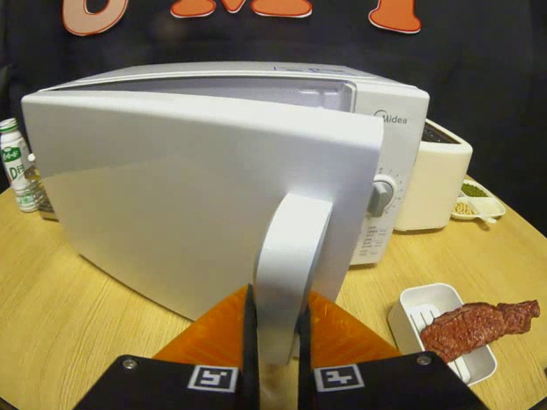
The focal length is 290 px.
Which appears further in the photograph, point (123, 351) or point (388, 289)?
point (388, 289)

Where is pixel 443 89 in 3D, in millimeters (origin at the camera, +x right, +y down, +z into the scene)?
(480, -356, 644)

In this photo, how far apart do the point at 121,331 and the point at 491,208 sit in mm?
630

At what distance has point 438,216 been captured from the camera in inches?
15.79

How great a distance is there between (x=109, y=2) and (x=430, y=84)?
0.92 meters

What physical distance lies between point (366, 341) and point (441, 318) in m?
0.21

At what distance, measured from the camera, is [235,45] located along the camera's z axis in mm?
580

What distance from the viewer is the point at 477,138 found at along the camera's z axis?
0.72m

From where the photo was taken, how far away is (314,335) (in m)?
0.10

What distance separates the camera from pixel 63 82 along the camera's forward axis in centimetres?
62.5

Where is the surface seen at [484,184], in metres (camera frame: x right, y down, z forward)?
(0.733, -0.058, 0.811)

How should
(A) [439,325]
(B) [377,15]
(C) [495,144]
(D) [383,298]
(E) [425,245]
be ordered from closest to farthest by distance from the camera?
(A) [439,325], (D) [383,298], (E) [425,245], (B) [377,15], (C) [495,144]

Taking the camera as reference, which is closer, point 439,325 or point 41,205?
point 439,325

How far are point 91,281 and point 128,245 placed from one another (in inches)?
5.96

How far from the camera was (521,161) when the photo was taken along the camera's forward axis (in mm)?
755

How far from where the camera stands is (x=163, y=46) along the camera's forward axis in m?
0.58

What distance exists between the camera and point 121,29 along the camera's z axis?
53.7 centimetres

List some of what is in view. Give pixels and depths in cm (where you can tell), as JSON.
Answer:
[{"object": "bench", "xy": [37, 319]}, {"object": "microwave door", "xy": [195, 197], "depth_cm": 14.7}]
